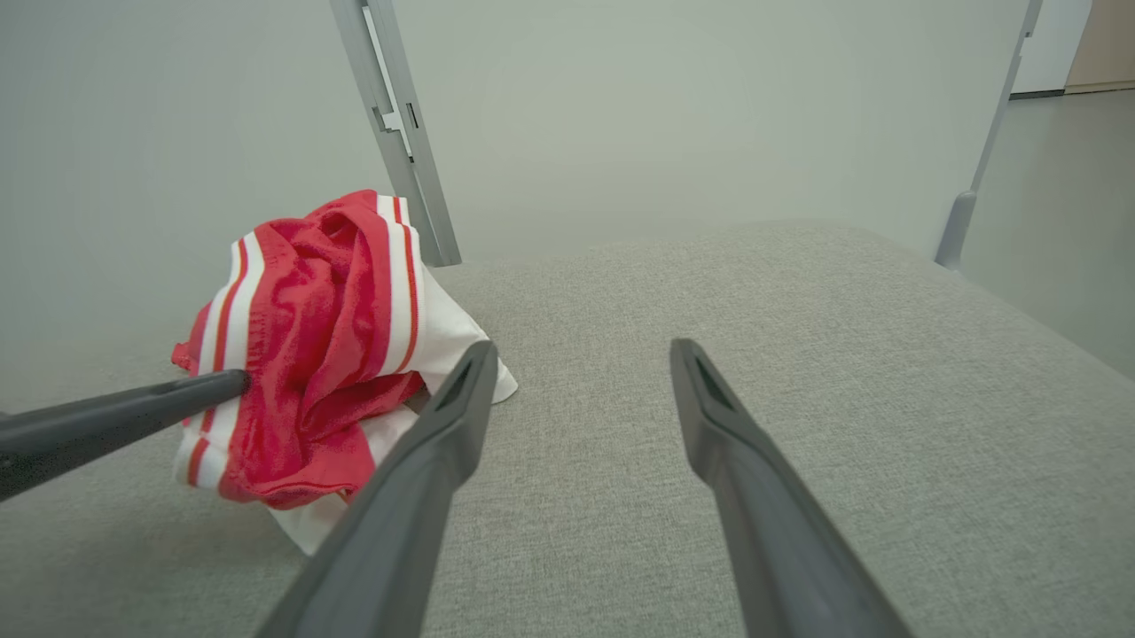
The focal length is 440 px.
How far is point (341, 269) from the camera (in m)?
0.216
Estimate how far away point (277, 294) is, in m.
0.196
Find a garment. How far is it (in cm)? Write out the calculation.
Pixel: (318, 346)
Edges: (200, 488), (413, 226)
Span in the image = √((413 - 200)² + (488 - 226)²) = 338 px
Real span ≈ 14.6 cm
Distance from the camera = focal length × real span / span in the image = 440 × 14.6 / 338 = 19.0 cm
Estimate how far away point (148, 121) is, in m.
0.628
